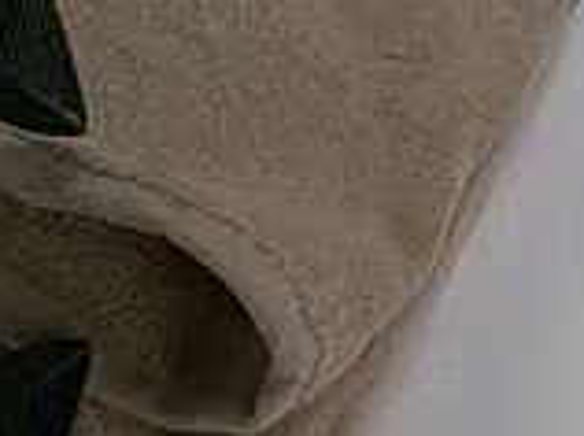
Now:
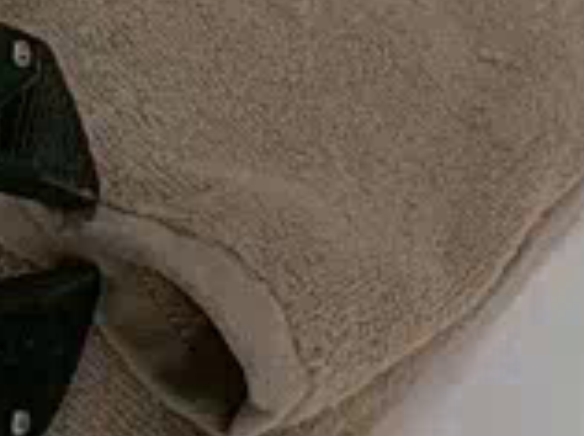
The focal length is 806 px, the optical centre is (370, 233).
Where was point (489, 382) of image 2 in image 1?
[455, 316]
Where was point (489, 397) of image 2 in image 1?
[458, 328]
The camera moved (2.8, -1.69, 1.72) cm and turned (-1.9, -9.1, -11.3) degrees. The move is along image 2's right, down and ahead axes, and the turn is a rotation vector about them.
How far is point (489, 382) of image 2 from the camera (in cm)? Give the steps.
Same point in image 1: (455, 316)
Lens distortion: small
Corrected for the turn = (455, 316) rotated by (1.9, 9.1, 11.3) degrees = (570, 319)
Parallax in x = 570 - 489 = 81 px
Pixels from centre = 570 - 370 = 200 px
Depth = (focal length · move right - pixels from centre · move ahead) / parallax = (806 · 2.8 - 200 · 1.72) / 81 = (2256.8 - 344) / 81 = 1912.8 / 81 = 23.6 cm
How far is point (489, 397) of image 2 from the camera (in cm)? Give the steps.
Same point in image 1: (458, 328)
Lens distortion: small
Corrected for the turn = (458, 328) rotated by (1.9, 9.1, 11.3) degrees = (571, 332)
Parallax in x = 571 - 489 = 82 px
Pixels from centre = 571 - 370 = 201 px
Depth = (focal length · move right - pixels from centre · move ahead) / parallax = (806 · 2.8 - 201 · 1.72) / 82 = (2256.8 - 345.72) / 82 = 1911.08 / 82 = 23.3 cm
